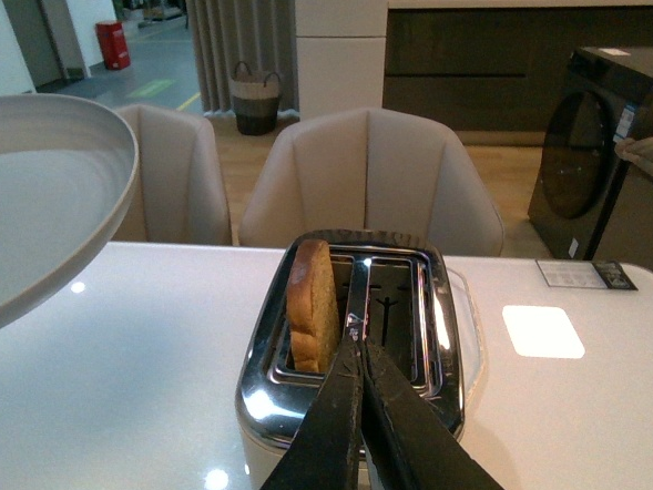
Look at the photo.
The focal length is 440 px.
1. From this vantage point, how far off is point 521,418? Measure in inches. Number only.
19.0
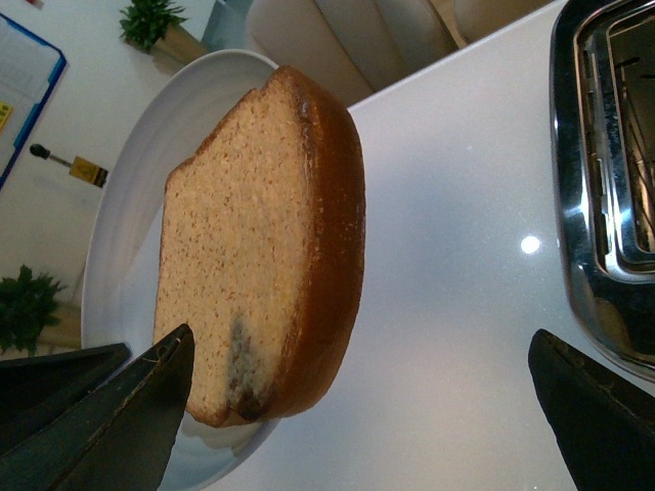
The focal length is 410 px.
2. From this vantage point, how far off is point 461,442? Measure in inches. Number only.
15.0
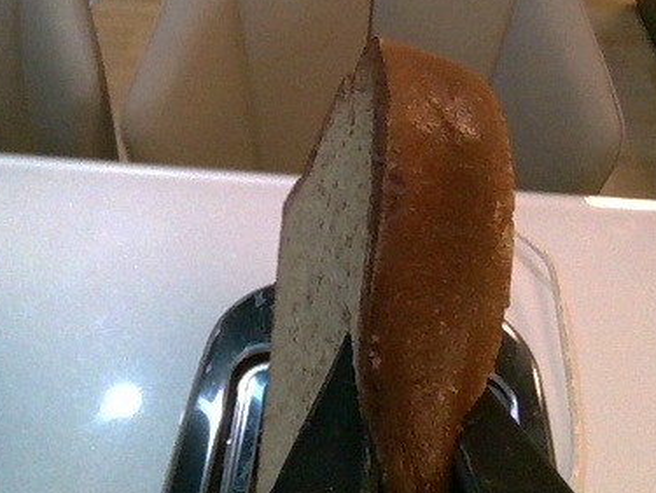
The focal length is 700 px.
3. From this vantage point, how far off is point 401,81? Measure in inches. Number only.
3.5
